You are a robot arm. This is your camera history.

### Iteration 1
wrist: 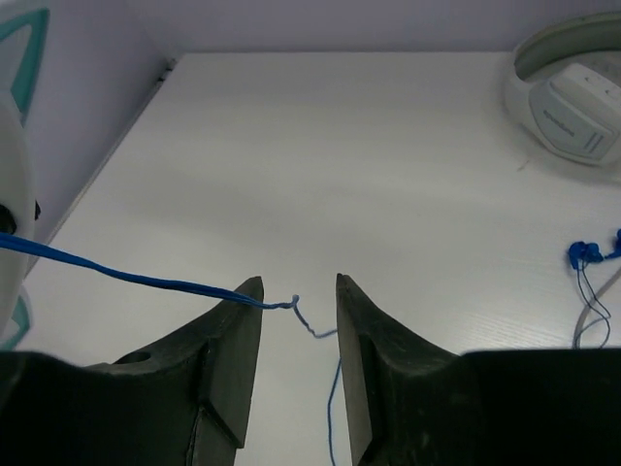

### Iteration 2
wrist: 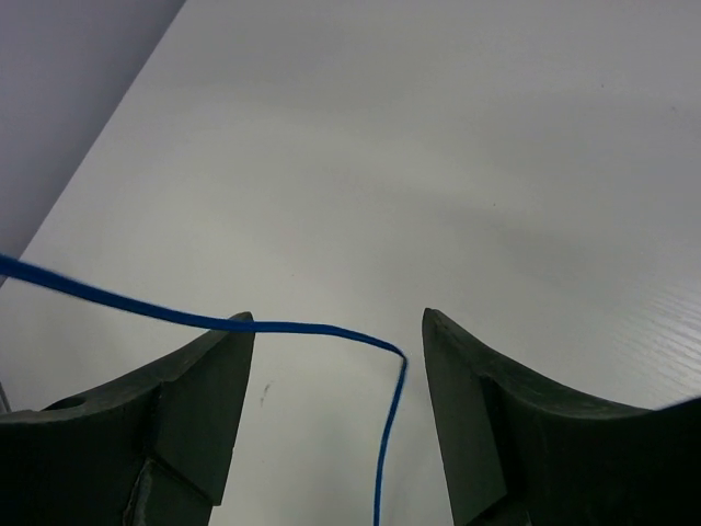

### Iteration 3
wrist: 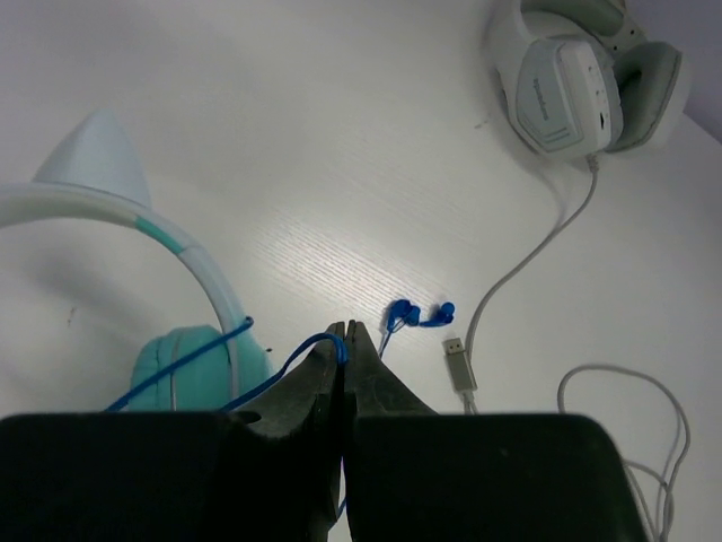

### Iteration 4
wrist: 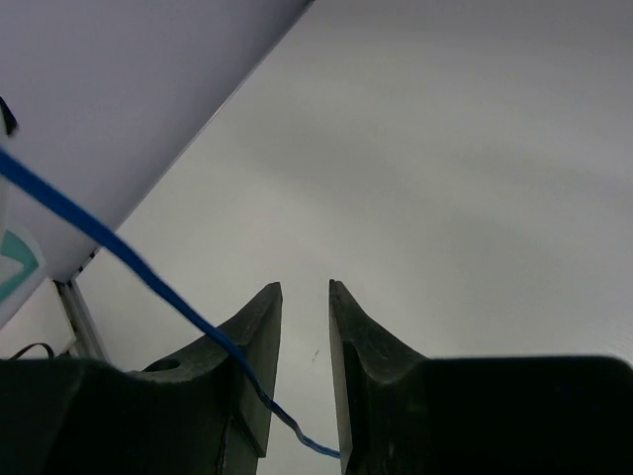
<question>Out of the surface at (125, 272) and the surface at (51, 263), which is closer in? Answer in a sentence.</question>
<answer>The surface at (125, 272) is nearer.</answer>
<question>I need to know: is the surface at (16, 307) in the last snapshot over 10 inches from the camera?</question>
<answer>yep</answer>
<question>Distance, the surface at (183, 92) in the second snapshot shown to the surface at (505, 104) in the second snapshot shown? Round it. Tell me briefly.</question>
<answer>~14 inches</answer>
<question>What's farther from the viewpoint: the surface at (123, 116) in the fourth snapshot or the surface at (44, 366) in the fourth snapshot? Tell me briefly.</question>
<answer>Looks like the surface at (123, 116) in the fourth snapshot.</answer>
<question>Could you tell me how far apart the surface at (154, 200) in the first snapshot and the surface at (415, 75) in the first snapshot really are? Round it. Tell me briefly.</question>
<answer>Roughly 17 inches.</answer>
